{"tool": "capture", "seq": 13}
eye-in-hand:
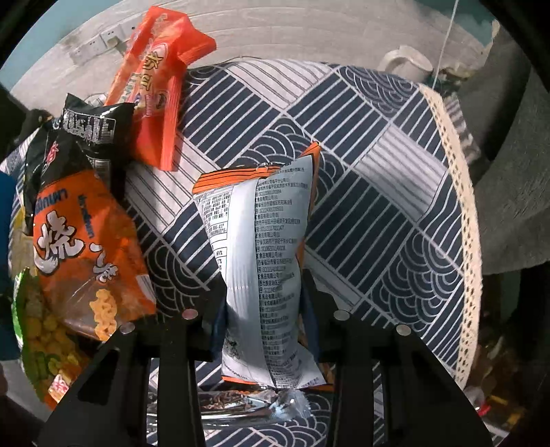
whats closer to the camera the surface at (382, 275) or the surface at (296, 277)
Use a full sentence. The surface at (382, 275) and the surface at (296, 277) differ in depth, and the closer of them is the surface at (296, 277).
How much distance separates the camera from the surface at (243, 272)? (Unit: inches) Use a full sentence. The distance from the camera to the surface at (243, 272) is 3.3in.
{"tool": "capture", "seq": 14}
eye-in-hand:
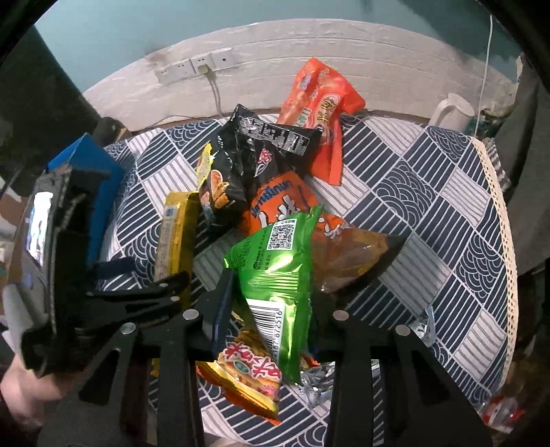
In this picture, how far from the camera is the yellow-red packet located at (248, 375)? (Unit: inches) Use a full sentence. From the lens, the yellow-red packet located at (248, 375) is about 4.8in away.
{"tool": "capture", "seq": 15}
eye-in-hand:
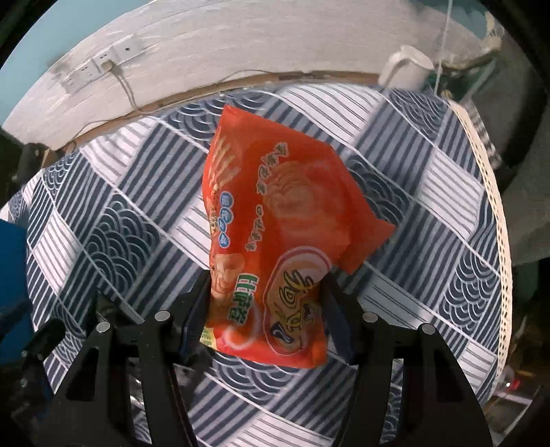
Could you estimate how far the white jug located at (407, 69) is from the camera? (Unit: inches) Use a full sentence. The camera is separated from the white jug located at (407, 69) by 15.1in.
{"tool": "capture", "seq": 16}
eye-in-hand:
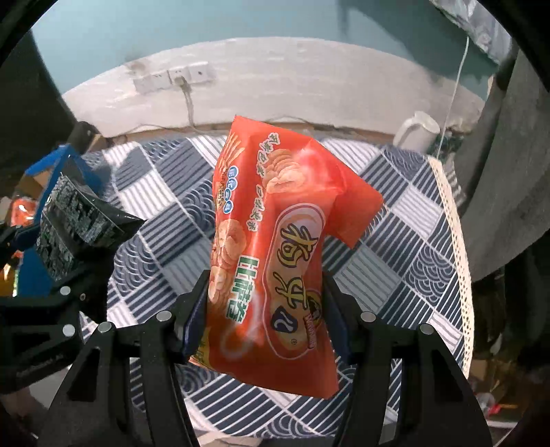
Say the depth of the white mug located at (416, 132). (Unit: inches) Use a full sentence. The depth of the white mug located at (416, 132) is 22.4in.
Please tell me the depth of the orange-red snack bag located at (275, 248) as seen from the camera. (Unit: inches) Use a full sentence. The orange-red snack bag located at (275, 248) is at a depth of 3.5in.
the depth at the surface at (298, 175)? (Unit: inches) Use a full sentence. From the viewpoint of this photo, the surface at (298, 175) is 3.7in away.
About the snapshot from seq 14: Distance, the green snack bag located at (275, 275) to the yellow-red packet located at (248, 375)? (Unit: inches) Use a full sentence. Measured point to point, the green snack bag located at (275, 275) and the yellow-red packet located at (248, 375) are 3.4in apart.
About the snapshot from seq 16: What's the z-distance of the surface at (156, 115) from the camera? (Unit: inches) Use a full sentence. The camera is separated from the surface at (156, 115) by 30.3in.
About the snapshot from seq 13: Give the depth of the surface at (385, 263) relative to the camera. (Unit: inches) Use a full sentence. The depth of the surface at (385, 263) is 5.6in.
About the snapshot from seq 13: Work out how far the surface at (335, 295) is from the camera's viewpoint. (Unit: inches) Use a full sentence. The surface at (335, 295) sits 5.6in from the camera.
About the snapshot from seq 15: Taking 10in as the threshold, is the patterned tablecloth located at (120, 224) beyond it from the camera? No
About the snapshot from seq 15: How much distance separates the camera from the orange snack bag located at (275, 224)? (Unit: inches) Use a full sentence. The estimated depth of the orange snack bag located at (275, 224) from the camera is 3.4in.
